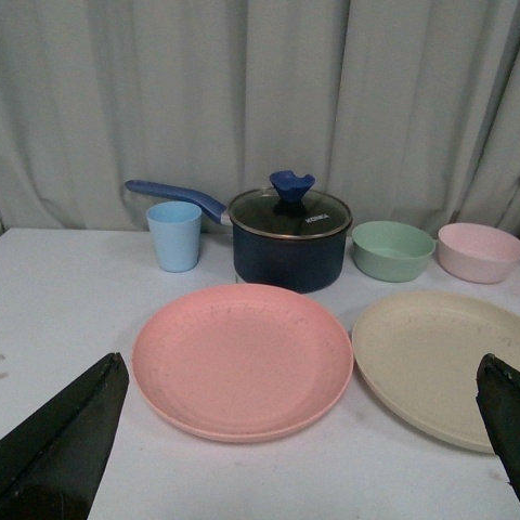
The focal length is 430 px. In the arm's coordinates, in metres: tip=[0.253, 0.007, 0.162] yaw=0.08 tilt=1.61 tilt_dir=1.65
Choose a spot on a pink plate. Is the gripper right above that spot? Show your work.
Pink plate: at (243, 362)
Spot straight below the gripper: below the picture
Offset right in the picture: about -0.010 m
Offset up in the picture: about 0.283 m
Picture right, in the arm's axes = (cos(yaw), sin(yaw)) = (cos(0.08), sin(0.08)) = (0.997, 0.080)
Picture up, in the arm's axes = (-sin(yaw), cos(yaw)) = (-0.080, 0.997)
Move = offset right * picture right + offset up * picture up = -0.010 * (0.997, 0.080) + 0.283 * (-0.080, 0.997) = (-0.033, 0.281) m
Goal = tip + move = (0.253, 0.007) + (-0.033, 0.281) = (0.220, 0.288) m
Distance to move = sqrt((-0.033)^2 + 0.281^2) = 0.283 m
Lined up (within 0.02 m)? 0.283 >= 0.02, so no
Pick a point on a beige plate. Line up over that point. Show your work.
Beige plate: at (420, 343)
Spot straight below the gripper: below the picture
Offset right in the picture: about 0.192 m
Offset up in the picture: about 0.314 m
Picture right, in the arm's axes = (cos(yaw), sin(yaw)) = (cos(0.08), sin(0.08)) = (0.997, 0.080)
Picture up, in the arm's axes = (-sin(yaw), cos(yaw)) = (-0.080, 0.997)
Move = offset right * picture right + offset up * picture up = 0.192 * (0.997, 0.080) + 0.314 * (-0.080, 0.997) = (0.166, 0.328) m
Goal = tip + move = (0.253, 0.007) + (0.166, 0.328) = (0.419, 0.335) m
Distance to move = sqrt(0.166^2 + 0.328^2) = 0.368 m
Already lined up (within 0.02 m)? 0.368 >= 0.02, so no
